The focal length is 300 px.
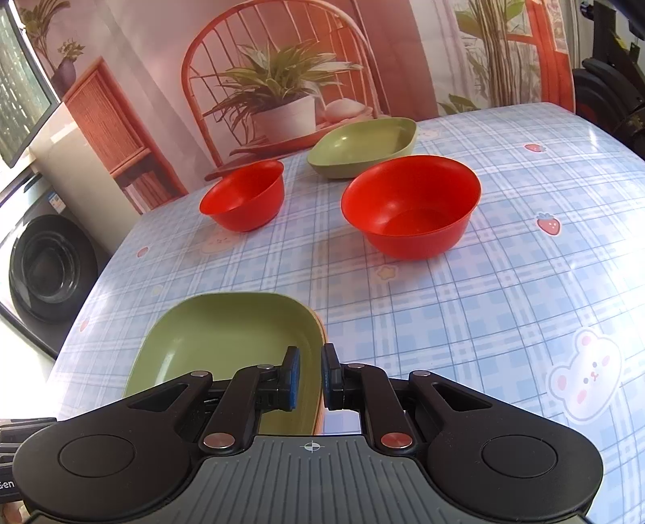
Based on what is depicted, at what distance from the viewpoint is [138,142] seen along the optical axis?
62.0 cm

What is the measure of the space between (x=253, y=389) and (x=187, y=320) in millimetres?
149

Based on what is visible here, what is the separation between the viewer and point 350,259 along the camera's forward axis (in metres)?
0.276

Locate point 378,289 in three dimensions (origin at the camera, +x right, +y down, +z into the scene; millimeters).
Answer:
(56, 7, 241)

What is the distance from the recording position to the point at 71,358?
345 millimetres

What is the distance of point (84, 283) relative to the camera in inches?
44.20

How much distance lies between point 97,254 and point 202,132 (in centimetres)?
106.8

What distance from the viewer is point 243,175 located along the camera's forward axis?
1.294 ft

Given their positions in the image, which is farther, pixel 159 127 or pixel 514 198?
pixel 159 127

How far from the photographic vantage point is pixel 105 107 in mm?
535

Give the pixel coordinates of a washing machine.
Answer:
[44, 266]

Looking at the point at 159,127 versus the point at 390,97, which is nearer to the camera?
the point at 390,97

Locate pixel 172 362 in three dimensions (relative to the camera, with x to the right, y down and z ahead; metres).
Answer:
(-0.097, 0.057, 0.192)

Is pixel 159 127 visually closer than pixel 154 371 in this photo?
No

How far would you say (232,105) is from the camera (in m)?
0.574

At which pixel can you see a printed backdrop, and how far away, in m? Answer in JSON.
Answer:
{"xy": [282, 81], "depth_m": 0.531}

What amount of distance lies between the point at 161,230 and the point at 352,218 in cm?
40.1

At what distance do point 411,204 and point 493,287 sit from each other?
0.390 ft

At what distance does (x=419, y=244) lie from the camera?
0.204 m
